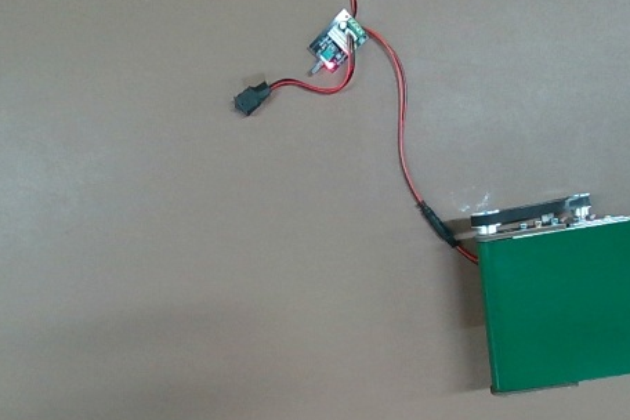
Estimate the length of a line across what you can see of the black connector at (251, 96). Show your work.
Real size ≈ 3.9 cm
Endpoints: (238, 110), (266, 82)
Size in pixels = sqrt((266 - 238)^2 + (110 - 82)^2) = 40 px
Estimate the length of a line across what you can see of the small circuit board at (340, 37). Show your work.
Real size ≈ 6.0 cm
Endpoints: (312, 66), (357, 21)
Size in pixels = sqrt((357 - 312)^2 + (66 - 21)^2) = 64 px
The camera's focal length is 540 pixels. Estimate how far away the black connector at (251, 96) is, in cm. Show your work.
Depth = focal length * real size / size in pixels = 540 * 3.9 / 40 = 52.6 cm
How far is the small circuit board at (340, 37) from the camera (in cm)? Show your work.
Depth = focal length * real size / size in pixels = 540 * 6.0 / 64 = 50.6 cm
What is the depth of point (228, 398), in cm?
59.8
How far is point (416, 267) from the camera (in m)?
0.57
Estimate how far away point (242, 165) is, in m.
0.56
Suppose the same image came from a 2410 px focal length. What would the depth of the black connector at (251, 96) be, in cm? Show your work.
Depth = focal length * real size / size in pixels = 2410 * 3.9 / 40 = 235.0 cm
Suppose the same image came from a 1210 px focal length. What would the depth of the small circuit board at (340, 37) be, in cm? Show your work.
Depth = focal length * real size / size in pixels = 1210 * 6.0 / 64 = 113.4 cm
